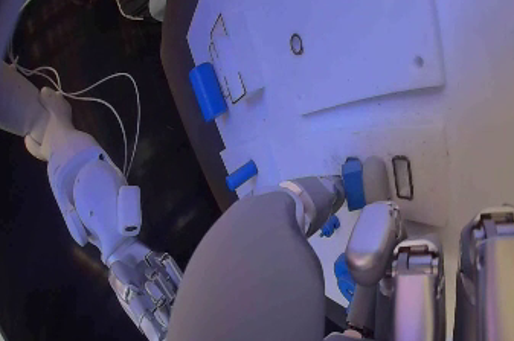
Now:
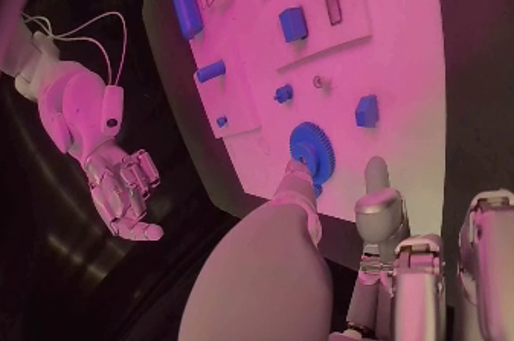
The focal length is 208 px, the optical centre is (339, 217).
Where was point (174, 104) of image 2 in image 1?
[199, 155]
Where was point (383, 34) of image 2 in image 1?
[459, 223]
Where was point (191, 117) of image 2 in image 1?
[218, 177]
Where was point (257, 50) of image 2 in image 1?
[296, 169]
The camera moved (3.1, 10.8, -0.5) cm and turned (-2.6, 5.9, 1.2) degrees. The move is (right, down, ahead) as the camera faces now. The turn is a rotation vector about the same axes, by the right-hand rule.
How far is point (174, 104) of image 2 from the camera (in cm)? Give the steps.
Same point in image 1: (199, 155)
Lens distortion: too large to triangulate
Depth ≈ 44.4 cm
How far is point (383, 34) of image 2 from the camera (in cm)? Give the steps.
Same point in image 1: (459, 223)
Lens distortion: too large to triangulate
Depth ≈ 13.3 cm
